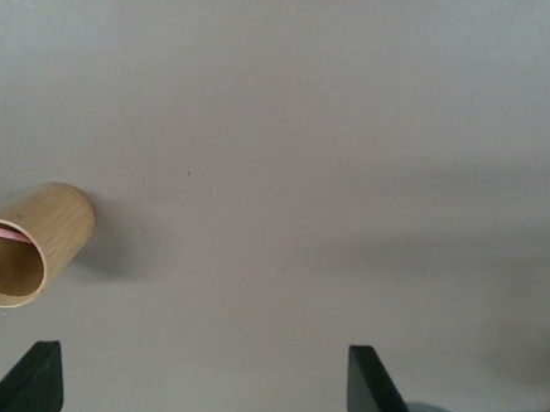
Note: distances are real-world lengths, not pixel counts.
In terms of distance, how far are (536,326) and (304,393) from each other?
0.889 ft

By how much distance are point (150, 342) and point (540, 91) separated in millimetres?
490

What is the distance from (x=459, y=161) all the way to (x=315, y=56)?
0.184 meters

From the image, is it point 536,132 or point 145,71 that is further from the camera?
point 536,132

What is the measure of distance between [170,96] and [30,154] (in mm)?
160

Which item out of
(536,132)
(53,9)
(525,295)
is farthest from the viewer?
(525,295)

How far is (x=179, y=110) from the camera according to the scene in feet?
1.583

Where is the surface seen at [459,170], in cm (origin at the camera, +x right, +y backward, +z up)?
(18.9, -51.3, 3.7)

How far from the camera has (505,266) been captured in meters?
0.547

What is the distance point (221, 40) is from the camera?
46.5 centimetres

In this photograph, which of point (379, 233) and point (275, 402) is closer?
point (379, 233)

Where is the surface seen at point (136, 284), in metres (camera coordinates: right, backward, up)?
(-0.153, -0.535, -0.086)

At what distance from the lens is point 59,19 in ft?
1.481

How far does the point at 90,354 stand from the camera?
558 mm

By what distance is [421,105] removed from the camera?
49.2 cm

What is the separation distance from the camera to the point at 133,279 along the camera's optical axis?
1.749 ft

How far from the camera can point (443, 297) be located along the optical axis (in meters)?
0.555

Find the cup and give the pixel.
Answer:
(24, 242)
